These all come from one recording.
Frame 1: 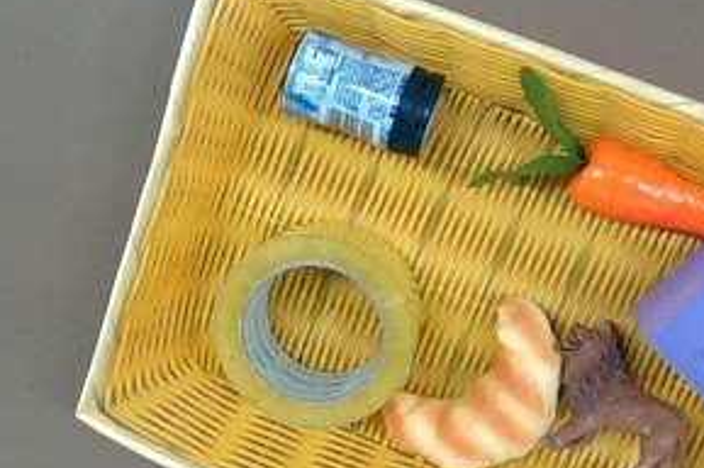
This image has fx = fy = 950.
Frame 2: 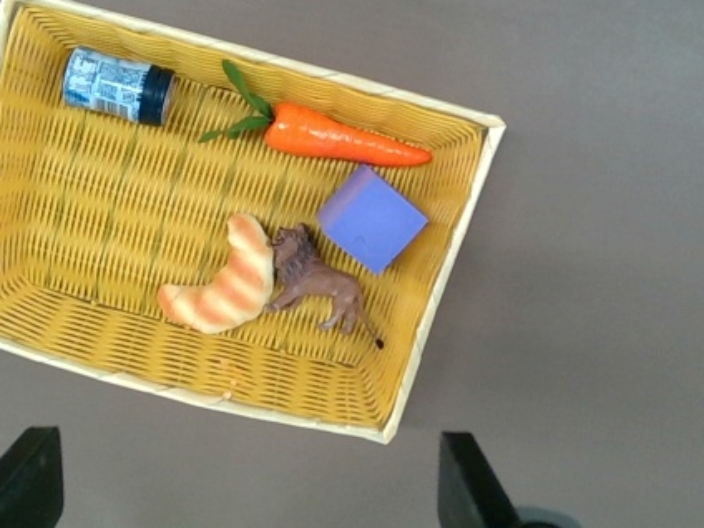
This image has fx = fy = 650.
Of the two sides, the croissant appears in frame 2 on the left.
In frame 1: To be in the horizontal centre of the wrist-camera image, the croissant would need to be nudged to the left.
